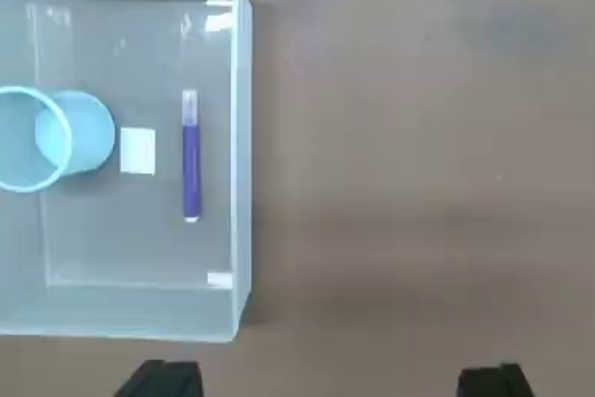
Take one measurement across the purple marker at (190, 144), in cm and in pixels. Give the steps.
Real span ≈ 13.3 cm
Opposite edges: (190, 90), (192, 222)
Span in the image = √((192 − 190)² + (222 − 90)²) = 132 px
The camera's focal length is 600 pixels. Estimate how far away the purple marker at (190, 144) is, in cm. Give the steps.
Depth = focal length × real span / span in the image = 600 × 13.3 / 132 = 60.5 cm
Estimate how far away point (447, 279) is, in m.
0.63
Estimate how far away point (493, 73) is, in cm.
59.5
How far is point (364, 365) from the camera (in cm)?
64.0
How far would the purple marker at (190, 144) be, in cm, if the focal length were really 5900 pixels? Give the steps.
Depth = focal length × real span / span in the image = 5900 × 13.3 / 132 = 594.5 cm
